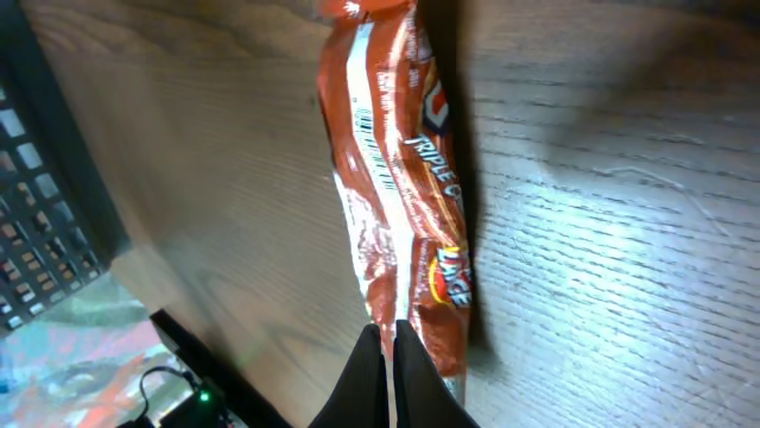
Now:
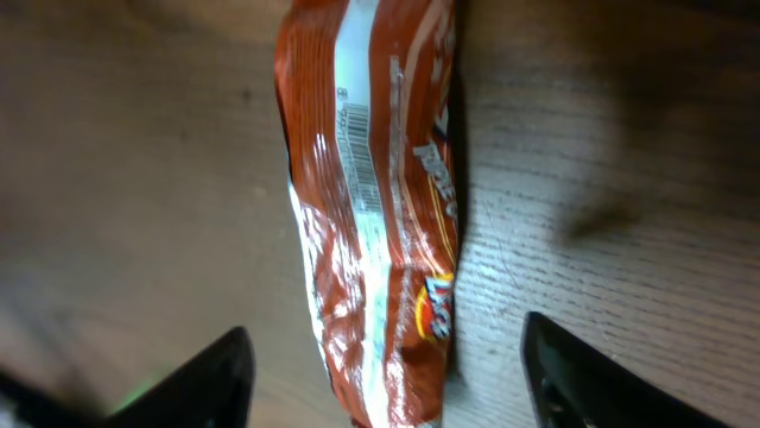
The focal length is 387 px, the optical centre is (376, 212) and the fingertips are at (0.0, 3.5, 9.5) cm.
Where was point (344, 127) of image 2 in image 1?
[358, 126]
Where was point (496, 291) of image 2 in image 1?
[509, 266]
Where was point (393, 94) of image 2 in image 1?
[383, 99]
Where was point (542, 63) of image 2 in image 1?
[519, 62]
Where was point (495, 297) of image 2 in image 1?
[509, 272]
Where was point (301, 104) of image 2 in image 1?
[334, 109]
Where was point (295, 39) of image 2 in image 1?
[329, 60]
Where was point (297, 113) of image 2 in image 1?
[333, 116]
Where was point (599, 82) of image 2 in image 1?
[570, 76]
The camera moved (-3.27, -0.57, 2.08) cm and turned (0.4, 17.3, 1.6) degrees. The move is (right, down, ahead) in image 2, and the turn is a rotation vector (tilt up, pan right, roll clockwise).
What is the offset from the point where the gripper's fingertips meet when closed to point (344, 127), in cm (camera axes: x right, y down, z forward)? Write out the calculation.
Same point in image 1: (358, 126)
Lens distortion: small
Without the rotation = (358, 126) rotated by (-0.4, -17.3, -1.6) degrees = (233, 126)
Shift in x = 233 - 344 = -111 px
Pixels from centre = 233 - 376 = -143 px
Depth = (focal length * move right - pixels from centre * move ahead) / shift = (387 * (-3.27) - (-143) * 2.08) / (-111) = (-1265.49 - (-297.44)) / (-111) = -968.05 / (-111) = 8.7 cm
Right of the camera = (x - centre x) * depth / focal length = (344 - 376) * 8.7 / 387 = -0.7 cm
Down from the camera = (y - centre y) * depth / focal length = (127 - 212) * 8.7 / 387 = -1.9 cm
From the fingertips = (right, down, depth) - fingertips = (-0.7, -1.9, 8.7) - (0.0, 3.5, 9.5) = (-0.7, -5.4, -0.8) cm
Is that point where the fingertips would close? no
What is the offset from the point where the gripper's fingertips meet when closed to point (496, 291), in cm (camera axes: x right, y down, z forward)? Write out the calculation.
Same point in image 1: (509, 266)
Lens distortion: small
Without the rotation = (509, 266) rotated by (-0.4, -17.3, -1.6) degrees = (389, 264)
Shift in x = 389 - 496 = -107 px
Pixels from centre = 389 - 376 = 13 px
Depth = (focal length * move right - pixels from centre * move ahead) / shift = (387 * (-3.27) - 13 * 2.08) / (-107) = (-1265.49 - 27.04) / (-107) = -1292.53 / (-107) = 12.1 cm
Right of the camera = (x - centre x) * depth / focal length = (496 - 376) * 12.1 / 387 = 3.8 cm
Down from the camera = (y - centre y) * depth / focal length = (291 - 212) * 12.1 / 387 = 2.5 cm
From the fingertips = (right, down, depth) - fingertips = (3.8, 2.5, 12.1) - (0.0, 3.5, 9.5) = (3.8, -1.0, 2.6) cm
Is that point where the fingertips would close? no
